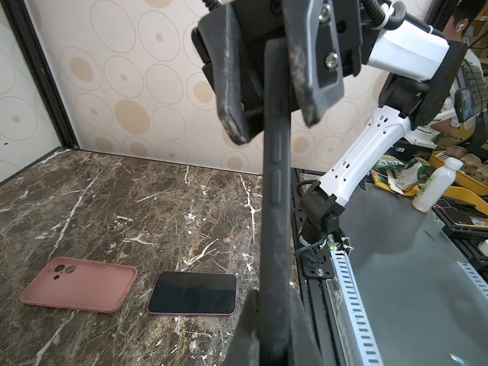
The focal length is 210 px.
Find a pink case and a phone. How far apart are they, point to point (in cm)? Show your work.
Pink case: at (93, 286), depth ≈ 35.9 cm
Phone: at (187, 292), depth ≈ 37.4 cm
Offset in the image plane ≈ 15.9 cm
Depth offset = 37.4 − 35.9 = 1.5 cm
Total distance = √(offset in the image plane² + depth offset²) = √(15.9² + 1.5²) = 16.0 cm
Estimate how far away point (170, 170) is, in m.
0.64
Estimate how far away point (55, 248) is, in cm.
39.7
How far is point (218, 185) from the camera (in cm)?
62.2
